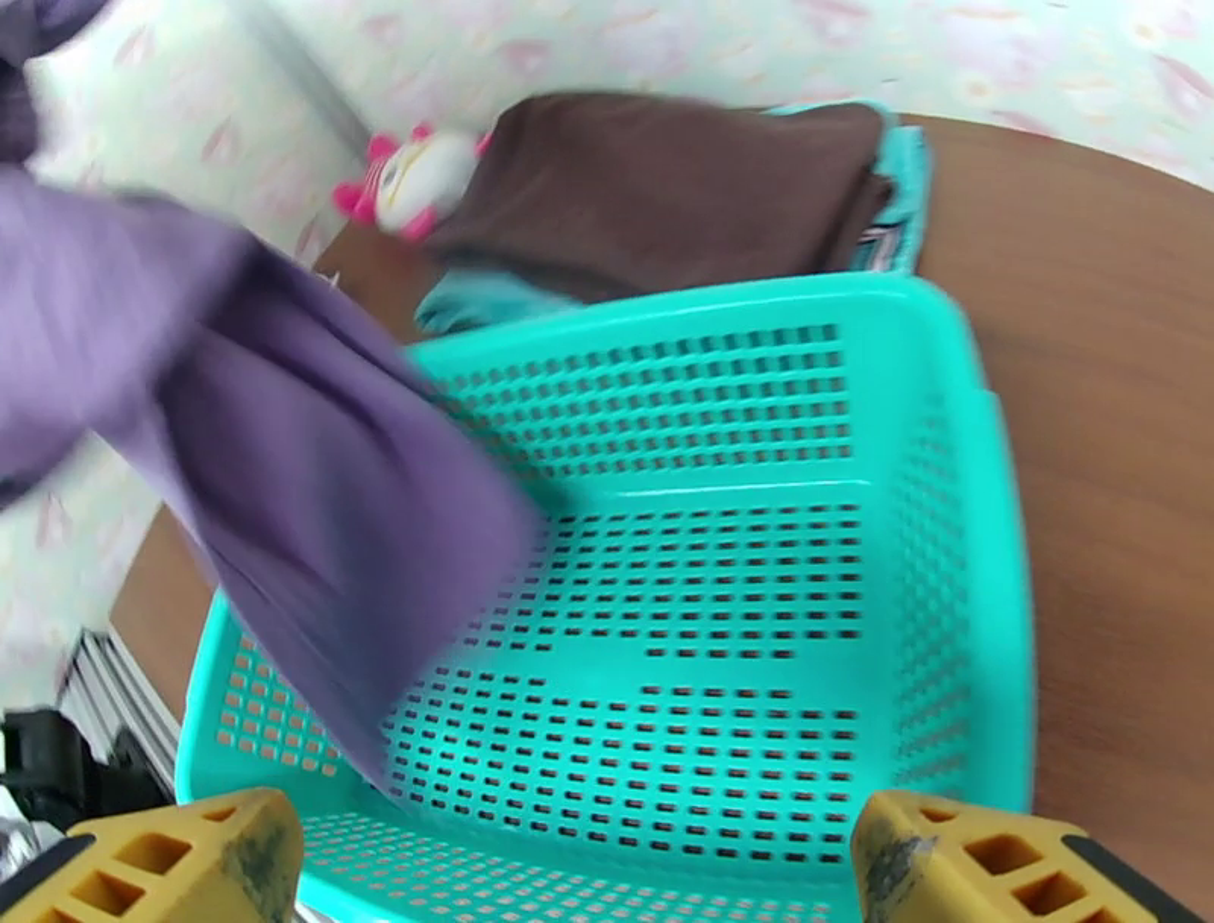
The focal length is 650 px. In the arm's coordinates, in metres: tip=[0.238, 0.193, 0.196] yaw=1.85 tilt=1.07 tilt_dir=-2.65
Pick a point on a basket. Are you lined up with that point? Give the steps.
Basket: pixel (970, 577)
Going straight down, the gripper lands at: (763, 834)
Gap right in the image ≈ 0.083 m
Gap up in the image ≈ 0.061 m
Image right, in the arm's axes = (cos(yaw), sin(yaw)) = (cos(1.85), sin(1.85)) = (-0.276, 0.961)
Image up, in the arm's axes = (-sin(yaw), cos(yaw)) = (-0.961, -0.276)
Move = gap right × image right + gap up × image up = 0.083 × (-0.276, 0.961) + 0.061 × (-0.961, -0.276) = (-0.082, 0.063) m
New position = tip + move = (0.238, 0.193) + (-0.082, 0.063) = (0.156, 0.256) m
Length of the move = √((-0.082)² + 0.063²) = 0.103 m
Lined up (within 0.02 m)? 0.103 ≥ 0.02, so no
